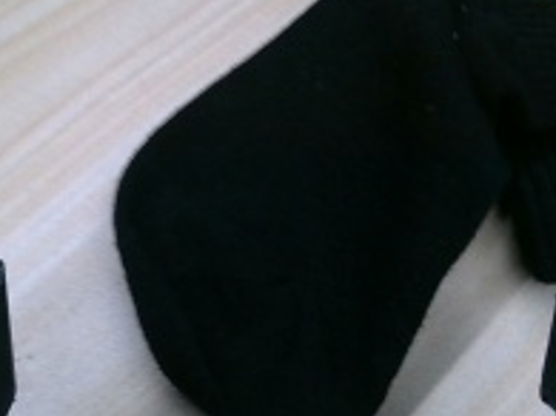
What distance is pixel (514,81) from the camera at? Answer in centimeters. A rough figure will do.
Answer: 15 cm
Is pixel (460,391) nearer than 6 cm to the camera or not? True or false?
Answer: false
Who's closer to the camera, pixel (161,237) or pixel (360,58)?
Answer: pixel (161,237)
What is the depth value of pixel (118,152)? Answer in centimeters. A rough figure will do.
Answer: 16 cm
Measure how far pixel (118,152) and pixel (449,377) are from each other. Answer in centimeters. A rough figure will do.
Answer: 9 cm
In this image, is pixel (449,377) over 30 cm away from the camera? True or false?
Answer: false
